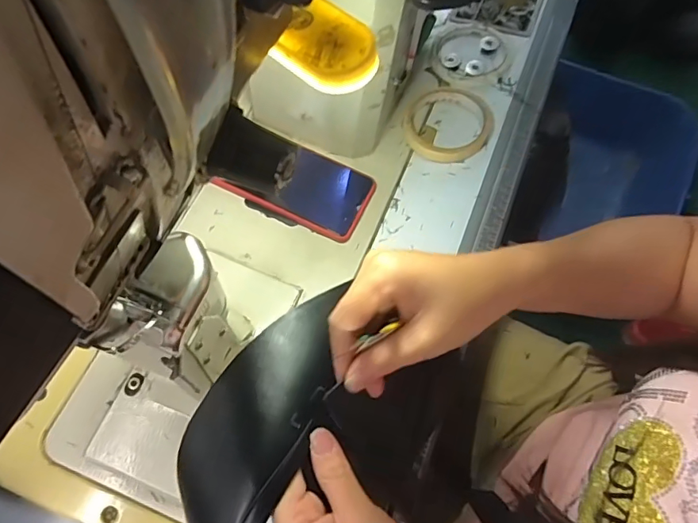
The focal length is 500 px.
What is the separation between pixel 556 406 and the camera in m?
0.54

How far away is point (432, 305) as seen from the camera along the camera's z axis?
0.881ft

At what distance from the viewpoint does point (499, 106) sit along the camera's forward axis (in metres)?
0.56

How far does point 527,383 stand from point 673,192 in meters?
1.15

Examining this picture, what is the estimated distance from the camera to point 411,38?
0.46 metres

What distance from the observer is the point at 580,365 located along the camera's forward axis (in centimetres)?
55.2

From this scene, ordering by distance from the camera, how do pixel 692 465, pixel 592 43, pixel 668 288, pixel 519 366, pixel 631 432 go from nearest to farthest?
1. pixel 692 465
2. pixel 631 432
3. pixel 668 288
4. pixel 519 366
5. pixel 592 43

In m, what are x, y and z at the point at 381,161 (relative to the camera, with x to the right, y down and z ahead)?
(0.033, -0.105, 0.521)

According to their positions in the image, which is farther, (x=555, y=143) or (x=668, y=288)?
(x=555, y=143)

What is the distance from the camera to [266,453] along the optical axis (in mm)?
290

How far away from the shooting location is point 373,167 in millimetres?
515

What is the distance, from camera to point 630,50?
1.63m

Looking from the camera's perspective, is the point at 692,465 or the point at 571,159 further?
the point at 571,159

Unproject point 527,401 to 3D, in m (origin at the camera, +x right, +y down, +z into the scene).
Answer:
(0.191, 0.150, 0.540)

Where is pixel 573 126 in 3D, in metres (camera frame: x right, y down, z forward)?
(0.600, -0.361, 1.347)

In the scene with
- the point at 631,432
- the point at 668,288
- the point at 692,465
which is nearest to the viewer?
the point at 692,465

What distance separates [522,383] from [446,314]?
330 millimetres

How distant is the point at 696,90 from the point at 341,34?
6.291ft

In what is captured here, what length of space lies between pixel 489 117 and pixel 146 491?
471 millimetres

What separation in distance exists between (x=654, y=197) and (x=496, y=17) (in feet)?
3.42

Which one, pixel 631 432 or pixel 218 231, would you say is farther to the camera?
pixel 218 231

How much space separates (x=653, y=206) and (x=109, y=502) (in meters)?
1.51

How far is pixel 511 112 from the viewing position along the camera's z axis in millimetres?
562
